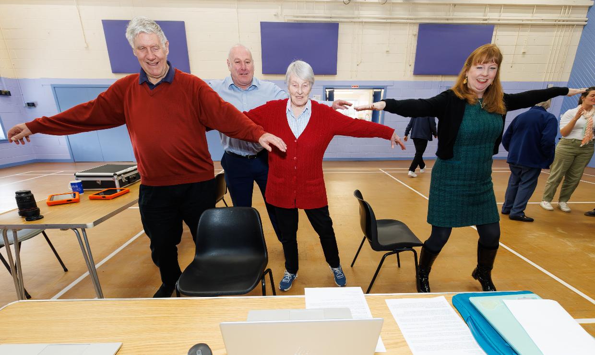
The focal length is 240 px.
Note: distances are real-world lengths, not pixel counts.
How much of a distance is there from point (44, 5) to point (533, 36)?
536 inches

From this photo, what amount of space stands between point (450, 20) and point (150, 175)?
8466 mm

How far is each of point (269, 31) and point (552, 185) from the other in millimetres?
6891

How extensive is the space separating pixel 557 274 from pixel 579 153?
94.0 inches

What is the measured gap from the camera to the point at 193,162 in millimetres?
1711

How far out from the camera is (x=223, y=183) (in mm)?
3184

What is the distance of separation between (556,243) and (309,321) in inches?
150

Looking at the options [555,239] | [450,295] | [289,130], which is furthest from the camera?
[555,239]

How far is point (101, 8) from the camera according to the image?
6492mm

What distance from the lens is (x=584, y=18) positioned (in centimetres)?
668

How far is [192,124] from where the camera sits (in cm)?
165

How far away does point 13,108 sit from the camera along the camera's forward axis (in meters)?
7.09

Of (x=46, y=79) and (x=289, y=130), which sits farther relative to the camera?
(x=46, y=79)

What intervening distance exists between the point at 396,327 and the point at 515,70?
9.56 metres

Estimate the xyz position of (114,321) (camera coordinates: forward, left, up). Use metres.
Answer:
(0.88, 0.67, -0.53)

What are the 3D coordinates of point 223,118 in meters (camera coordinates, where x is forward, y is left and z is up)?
(1.65, 0.51, 0.40)

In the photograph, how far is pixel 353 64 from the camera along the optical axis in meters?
7.03

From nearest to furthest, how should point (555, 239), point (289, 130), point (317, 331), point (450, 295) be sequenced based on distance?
point (317, 331), point (450, 295), point (289, 130), point (555, 239)

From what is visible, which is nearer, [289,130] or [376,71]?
[289,130]

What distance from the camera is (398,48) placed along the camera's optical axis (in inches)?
273

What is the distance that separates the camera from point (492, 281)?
2.23 metres

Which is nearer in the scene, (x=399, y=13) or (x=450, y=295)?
(x=450, y=295)

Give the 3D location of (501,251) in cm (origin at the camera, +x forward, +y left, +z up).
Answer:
(271, -231, -83)
